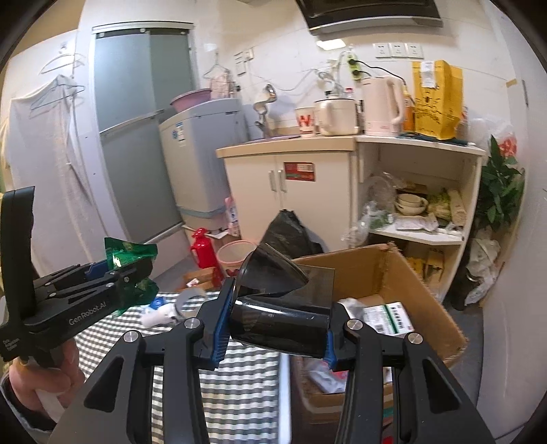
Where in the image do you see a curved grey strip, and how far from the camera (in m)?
(186, 299), 0.482 m

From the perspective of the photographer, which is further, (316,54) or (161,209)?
(161,209)

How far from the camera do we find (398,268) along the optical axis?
14.37 inches

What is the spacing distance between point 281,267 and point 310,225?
2.812 feet

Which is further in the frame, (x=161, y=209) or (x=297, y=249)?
(x=161, y=209)

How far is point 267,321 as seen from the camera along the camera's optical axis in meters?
0.084

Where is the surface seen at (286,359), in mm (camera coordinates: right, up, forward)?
(22, -221, 309)

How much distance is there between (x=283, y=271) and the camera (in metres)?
0.099

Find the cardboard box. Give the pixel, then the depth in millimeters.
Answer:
(421, 283), 285 millimeters

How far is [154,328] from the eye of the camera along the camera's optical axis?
0.404 meters

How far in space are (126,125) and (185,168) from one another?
59.3 cm

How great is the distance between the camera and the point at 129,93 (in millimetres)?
994

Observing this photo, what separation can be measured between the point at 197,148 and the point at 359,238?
93.9cm

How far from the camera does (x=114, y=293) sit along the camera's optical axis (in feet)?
0.374

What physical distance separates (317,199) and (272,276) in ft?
2.622

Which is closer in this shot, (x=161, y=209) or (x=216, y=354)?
(x=216, y=354)

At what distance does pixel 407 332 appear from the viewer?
25.9 cm

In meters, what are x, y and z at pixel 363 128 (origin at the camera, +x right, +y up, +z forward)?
(0.378, 0.420, 0.755)

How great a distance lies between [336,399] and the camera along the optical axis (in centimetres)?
16.7
